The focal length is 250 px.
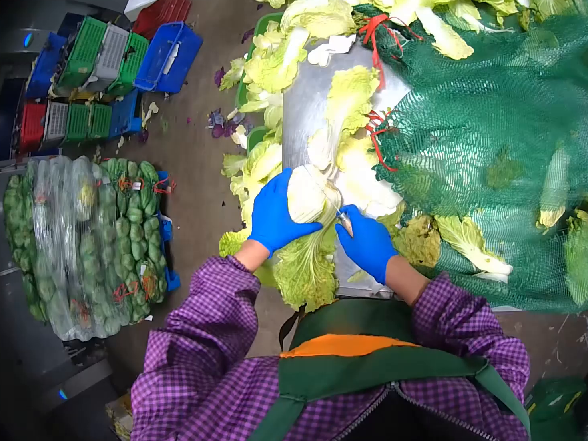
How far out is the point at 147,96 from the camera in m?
1.79

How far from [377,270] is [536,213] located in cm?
36.9

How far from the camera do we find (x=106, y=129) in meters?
1.85

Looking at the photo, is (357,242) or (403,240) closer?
(357,242)

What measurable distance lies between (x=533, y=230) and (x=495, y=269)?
125 mm

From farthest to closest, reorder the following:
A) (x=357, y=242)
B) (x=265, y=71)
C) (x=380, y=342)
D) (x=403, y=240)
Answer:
(x=265, y=71)
(x=403, y=240)
(x=357, y=242)
(x=380, y=342)

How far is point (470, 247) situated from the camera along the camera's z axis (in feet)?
1.25

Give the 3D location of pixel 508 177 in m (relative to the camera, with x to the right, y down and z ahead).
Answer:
(0.396, -0.085, 0.322)

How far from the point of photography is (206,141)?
156.3 centimetres

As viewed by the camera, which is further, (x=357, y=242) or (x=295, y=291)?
(x=295, y=291)

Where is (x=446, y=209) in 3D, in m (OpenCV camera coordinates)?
(0.255, -0.019, 0.353)

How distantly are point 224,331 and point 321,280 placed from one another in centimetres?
23.5

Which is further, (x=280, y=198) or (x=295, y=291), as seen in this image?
(x=295, y=291)

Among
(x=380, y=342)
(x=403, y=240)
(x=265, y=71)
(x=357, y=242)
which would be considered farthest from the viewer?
(x=265, y=71)

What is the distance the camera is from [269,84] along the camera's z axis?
1.681 ft

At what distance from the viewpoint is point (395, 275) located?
0.34 meters

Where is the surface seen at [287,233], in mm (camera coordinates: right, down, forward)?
(-12, 22, 432)

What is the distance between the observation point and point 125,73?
55.22 inches

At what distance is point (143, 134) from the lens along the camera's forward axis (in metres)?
1.84

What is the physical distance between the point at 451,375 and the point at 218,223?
161.1 cm

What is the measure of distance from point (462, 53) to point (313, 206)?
443 mm

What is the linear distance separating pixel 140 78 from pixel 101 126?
2.731ft

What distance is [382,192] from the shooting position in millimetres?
450
